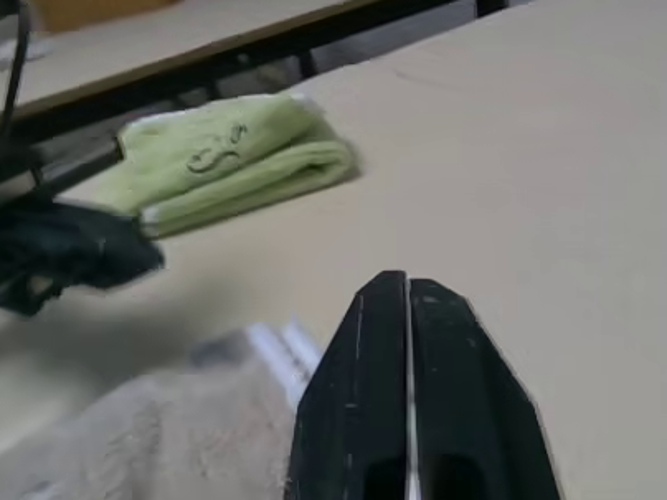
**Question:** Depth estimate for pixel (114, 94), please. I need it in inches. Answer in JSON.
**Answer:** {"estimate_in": 40.9}

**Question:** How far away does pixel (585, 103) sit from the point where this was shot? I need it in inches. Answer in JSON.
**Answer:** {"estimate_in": 20.0}

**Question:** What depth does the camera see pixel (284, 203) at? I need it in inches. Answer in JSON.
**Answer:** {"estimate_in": 17.7}

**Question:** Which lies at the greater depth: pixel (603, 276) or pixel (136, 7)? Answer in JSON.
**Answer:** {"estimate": "pixel (136, 7)"}

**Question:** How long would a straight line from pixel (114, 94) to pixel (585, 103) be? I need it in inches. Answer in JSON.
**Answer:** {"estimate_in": 30.6}

